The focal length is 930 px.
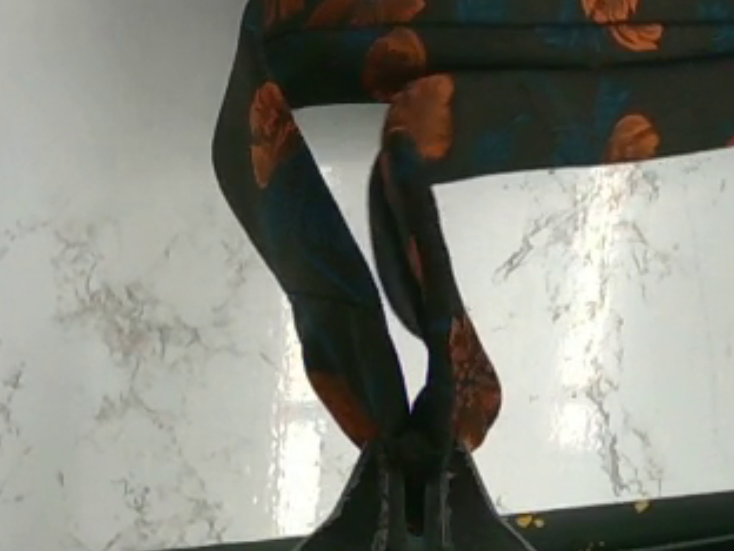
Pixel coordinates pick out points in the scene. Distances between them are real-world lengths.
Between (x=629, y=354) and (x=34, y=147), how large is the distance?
0.714 feet

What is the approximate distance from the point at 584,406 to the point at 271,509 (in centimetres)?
12.3

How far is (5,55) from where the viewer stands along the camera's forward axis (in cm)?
25.0

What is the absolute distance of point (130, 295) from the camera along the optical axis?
275 millimetres

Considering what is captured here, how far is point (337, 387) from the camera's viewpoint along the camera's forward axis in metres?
0.156

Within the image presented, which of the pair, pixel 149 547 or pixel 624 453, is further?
pixel 624 453

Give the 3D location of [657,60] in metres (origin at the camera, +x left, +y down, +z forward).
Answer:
(-0.097, -0.071, 0.306)

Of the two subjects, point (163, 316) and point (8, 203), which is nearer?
point (8, 203)

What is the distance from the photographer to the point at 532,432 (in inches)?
13.25

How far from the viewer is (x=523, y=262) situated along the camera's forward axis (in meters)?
0.318

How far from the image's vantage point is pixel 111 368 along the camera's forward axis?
0.911 ft

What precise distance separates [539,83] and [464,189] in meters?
0.041

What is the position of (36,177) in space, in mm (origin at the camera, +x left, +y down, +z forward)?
(90, -26, 259)

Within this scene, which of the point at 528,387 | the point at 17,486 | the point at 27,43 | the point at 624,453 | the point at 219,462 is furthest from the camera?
the point at 624,453

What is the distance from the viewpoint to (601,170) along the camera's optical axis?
321mm

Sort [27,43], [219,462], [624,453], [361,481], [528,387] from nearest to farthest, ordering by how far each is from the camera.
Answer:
1. [361,481]
2. [27,43]
3. [219,462]
4. [528,387]
5. [624,453]

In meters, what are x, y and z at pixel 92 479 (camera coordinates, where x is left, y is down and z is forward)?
(0.083, 0.062, 0.283)

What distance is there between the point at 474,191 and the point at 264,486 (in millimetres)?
119

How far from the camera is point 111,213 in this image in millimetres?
268

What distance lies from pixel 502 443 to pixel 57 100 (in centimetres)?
18.8

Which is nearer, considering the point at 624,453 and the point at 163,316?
the point at 163,316

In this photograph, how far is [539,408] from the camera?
0.335m

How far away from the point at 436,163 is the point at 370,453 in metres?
0.166
